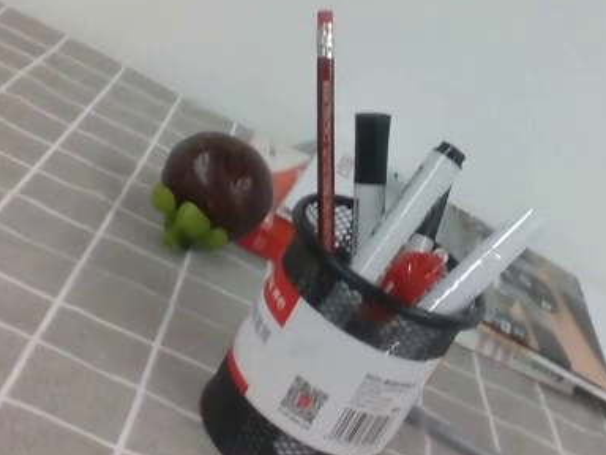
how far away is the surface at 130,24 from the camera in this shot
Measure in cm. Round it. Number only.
76
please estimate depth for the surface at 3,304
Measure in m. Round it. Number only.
0.42
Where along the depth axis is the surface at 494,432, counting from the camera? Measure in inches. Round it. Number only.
21
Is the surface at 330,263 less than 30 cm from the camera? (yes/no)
No
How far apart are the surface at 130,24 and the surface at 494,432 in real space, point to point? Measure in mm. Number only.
434
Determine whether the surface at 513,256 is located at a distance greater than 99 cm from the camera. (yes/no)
No
